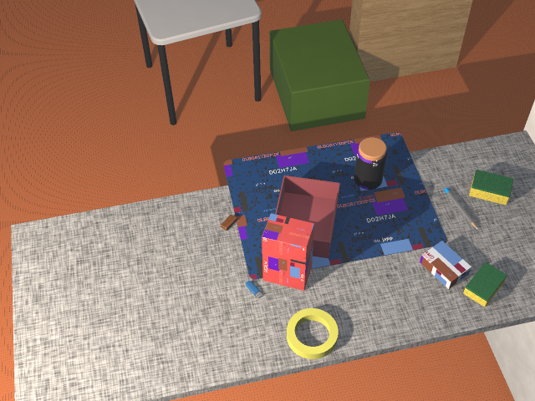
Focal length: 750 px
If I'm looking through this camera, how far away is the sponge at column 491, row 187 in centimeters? about 184 centimeters
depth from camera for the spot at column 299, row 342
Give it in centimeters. about 160 centimeters
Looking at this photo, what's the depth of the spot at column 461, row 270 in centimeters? about 170 centimeters
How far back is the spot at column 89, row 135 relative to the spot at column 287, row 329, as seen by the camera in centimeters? about 152 centimeters
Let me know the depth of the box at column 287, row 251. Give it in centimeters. about 160 centimeters
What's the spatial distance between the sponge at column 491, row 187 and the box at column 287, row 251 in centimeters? about 57 centimeters
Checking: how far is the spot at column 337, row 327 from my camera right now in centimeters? about 162 centimeters
